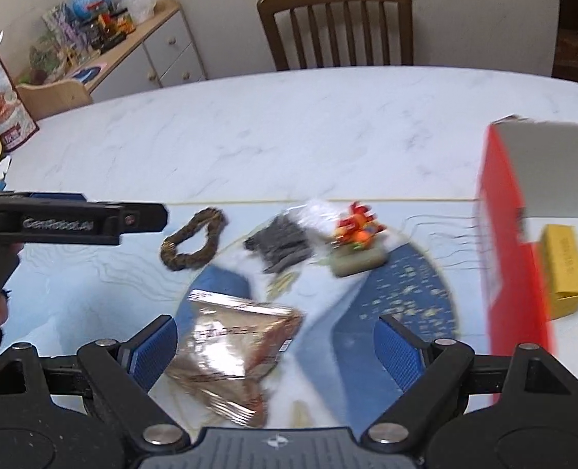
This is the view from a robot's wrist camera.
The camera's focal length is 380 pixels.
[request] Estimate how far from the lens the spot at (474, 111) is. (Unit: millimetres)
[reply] I'd say 445mm.
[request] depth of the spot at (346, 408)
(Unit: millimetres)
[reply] It's 257mm away.
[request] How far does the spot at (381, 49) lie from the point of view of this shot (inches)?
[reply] I'd say 41.8in.
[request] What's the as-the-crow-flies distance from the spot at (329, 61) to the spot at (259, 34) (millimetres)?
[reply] I get 262mm.
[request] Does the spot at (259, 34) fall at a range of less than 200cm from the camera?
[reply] yes
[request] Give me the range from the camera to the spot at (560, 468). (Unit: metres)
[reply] That's 0.040m.
